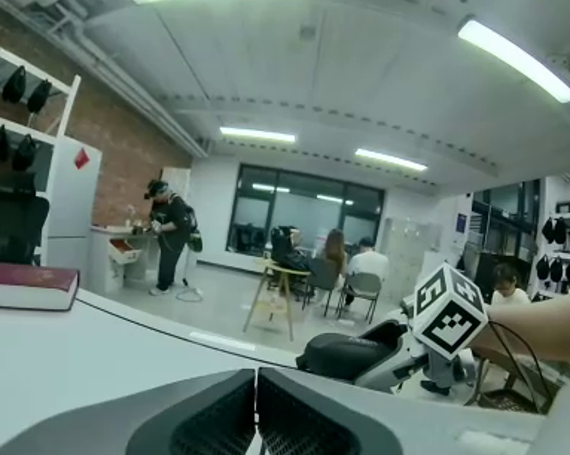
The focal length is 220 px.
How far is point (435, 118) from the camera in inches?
102.94

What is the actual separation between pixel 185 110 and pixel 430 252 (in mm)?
5405

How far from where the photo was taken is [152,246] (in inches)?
119.04

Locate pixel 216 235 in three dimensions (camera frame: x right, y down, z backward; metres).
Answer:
(-1.371, 0.152, -4.366)

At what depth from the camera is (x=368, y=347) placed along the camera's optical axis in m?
0.289

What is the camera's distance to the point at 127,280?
8.630 feet

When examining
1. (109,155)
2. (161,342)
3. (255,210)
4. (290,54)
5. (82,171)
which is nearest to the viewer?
(161,342)

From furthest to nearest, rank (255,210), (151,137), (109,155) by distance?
(255,210) → (151,137) → (109,155)

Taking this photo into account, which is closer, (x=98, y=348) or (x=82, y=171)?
(x=98, y=348)

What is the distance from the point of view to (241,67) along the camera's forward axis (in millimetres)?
2381

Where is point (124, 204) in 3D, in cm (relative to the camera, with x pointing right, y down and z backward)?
(-236.5, -39.7, -285.2)

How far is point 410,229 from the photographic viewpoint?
14.677ft

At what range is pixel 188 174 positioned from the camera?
12.295 ft

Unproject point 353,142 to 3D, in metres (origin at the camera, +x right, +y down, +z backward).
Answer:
(1.180, -1.471, -3.754)

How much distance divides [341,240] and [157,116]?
325.0cm

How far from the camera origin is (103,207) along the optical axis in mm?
2418

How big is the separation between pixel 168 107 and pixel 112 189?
5.209 ft

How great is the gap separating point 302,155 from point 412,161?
2.079 m

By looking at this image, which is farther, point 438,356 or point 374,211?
point 374,211

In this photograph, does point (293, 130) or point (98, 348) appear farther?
point (293, 130)

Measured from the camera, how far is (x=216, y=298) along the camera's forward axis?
284.3 centimetres

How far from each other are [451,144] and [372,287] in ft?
8.359

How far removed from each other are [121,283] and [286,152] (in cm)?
374.3
